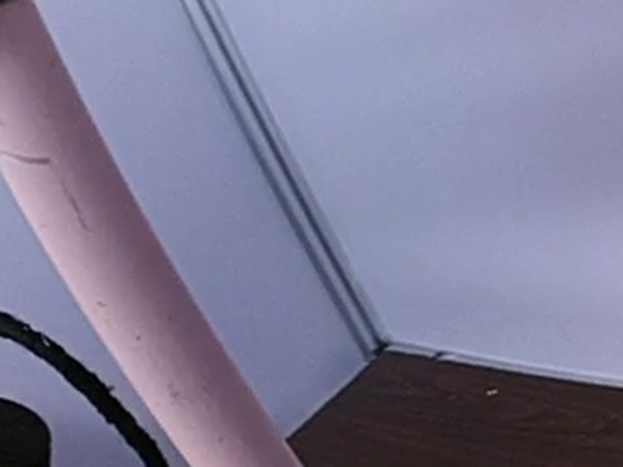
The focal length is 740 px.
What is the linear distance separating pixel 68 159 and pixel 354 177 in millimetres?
648

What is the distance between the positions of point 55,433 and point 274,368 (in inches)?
10.56

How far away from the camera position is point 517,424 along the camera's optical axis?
2.005 feet

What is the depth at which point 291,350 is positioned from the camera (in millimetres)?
873

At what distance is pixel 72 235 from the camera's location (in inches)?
4.81

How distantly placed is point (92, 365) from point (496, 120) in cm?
47.6

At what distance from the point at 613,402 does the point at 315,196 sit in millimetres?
413

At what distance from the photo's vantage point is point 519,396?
0.645 m

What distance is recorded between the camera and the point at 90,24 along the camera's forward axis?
739mm

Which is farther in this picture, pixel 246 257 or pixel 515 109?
pixel 246 257

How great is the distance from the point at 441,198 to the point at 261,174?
26.1 centimetres

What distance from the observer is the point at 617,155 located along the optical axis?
1.569 feet

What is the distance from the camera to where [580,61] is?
46.2 cm

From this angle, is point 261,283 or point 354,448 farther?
point 261,283

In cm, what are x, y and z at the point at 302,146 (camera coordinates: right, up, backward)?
(-1.0, 9.5, -81.0)

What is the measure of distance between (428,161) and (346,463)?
0.298 m

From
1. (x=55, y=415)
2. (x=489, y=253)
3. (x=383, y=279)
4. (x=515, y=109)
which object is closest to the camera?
(x=515, y=109)

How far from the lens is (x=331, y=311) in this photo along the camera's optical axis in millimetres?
904

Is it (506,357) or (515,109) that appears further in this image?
(506,357)

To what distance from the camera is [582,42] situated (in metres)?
0.452

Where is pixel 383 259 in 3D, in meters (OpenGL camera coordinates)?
(0.079, -0.029, -0.807)

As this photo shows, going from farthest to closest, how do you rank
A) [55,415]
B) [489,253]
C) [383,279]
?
[383,279] > [55,415] > [489,253]

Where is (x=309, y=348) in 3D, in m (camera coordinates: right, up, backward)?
(-0.004, -0.138, -0.885)
